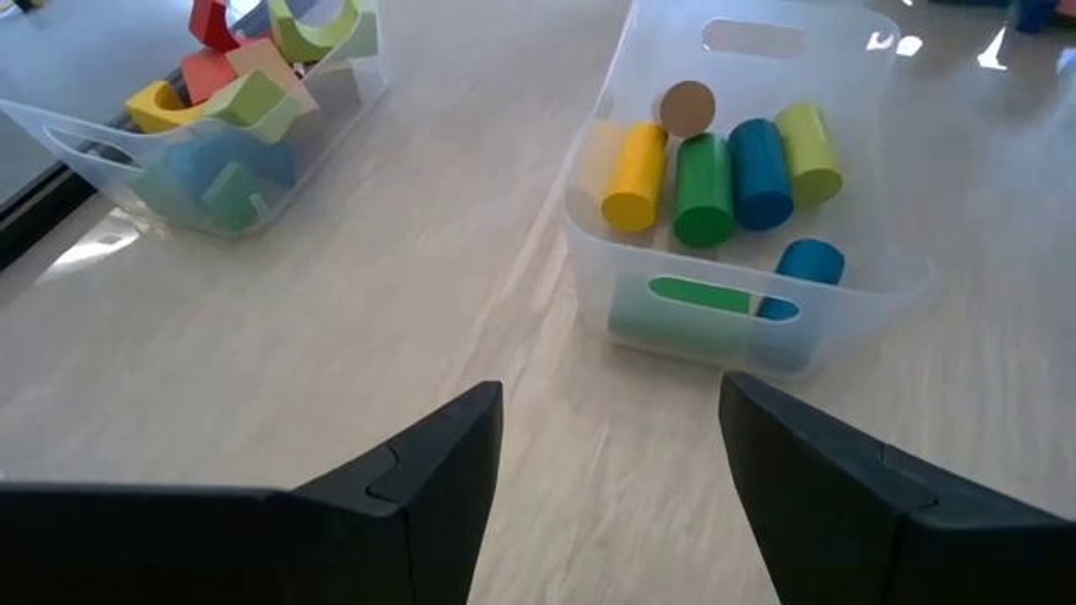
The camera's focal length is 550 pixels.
### Measuring sideways from the green cylinder located at (703, 226), which edge of the frame, right or left, could a ruler reach only in the longest distance?
left

### Where should a highlight box go to cover the blue cylinder located at (760, 168), left or right?
right

### Suppose the image is cut down the middle and the two halves trade places. Would the blue cylinder located at (760, 168) then sit in the left-hand half?
yes

